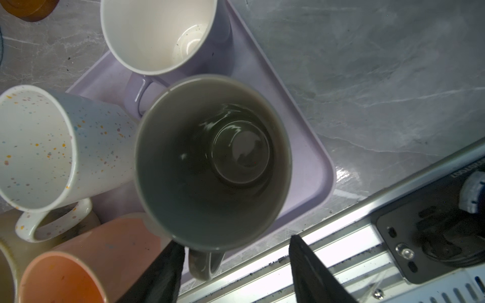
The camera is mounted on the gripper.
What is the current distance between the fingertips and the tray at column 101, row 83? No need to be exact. Approximately 25 centimetres.
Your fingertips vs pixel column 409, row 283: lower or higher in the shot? In the shot, the fingertips appear higher than pixel column 409, row 283.
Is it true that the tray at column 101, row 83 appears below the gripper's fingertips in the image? No.
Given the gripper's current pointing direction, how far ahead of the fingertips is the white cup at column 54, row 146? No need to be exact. Approx. 10 centimetres.
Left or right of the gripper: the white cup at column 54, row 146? Hmm, left.
